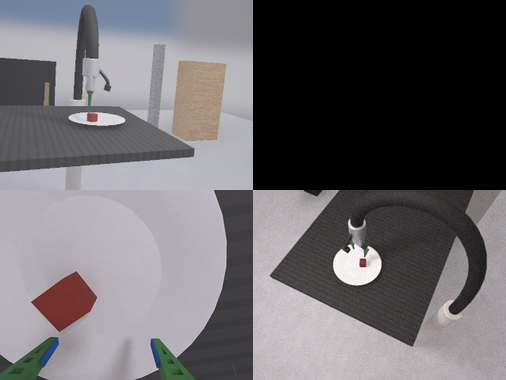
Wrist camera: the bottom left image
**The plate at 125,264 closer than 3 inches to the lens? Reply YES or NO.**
NO

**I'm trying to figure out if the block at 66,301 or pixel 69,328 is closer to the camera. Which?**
The nearer one is the block at 66,301.

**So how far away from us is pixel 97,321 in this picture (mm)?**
About 144 millimetres.

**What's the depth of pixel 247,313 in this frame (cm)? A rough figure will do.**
The depth is 15 centimetres.

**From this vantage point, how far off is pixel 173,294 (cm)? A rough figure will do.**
The camera is 13 centimetres from pixel 173,294.

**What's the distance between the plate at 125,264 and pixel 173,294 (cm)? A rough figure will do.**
Roughly 5 centimetres in a straight line.

